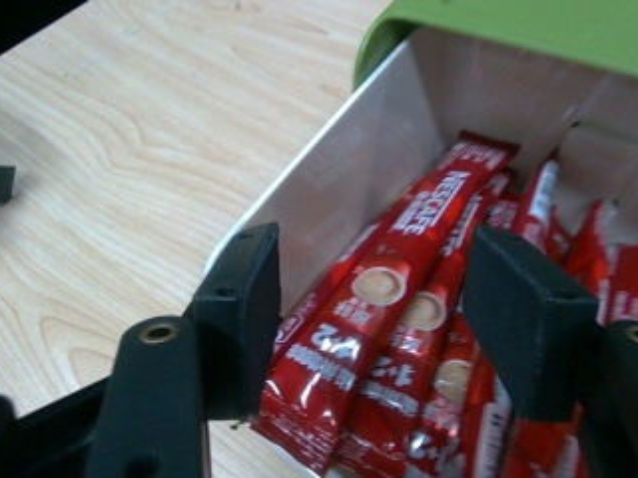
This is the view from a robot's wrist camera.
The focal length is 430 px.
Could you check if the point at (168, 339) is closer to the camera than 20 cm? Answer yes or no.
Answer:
Yes.
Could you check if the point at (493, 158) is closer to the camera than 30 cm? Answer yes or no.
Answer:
Yes.
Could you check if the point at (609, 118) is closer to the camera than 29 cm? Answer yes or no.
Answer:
Yes.
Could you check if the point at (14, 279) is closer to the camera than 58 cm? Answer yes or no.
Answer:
Yes.
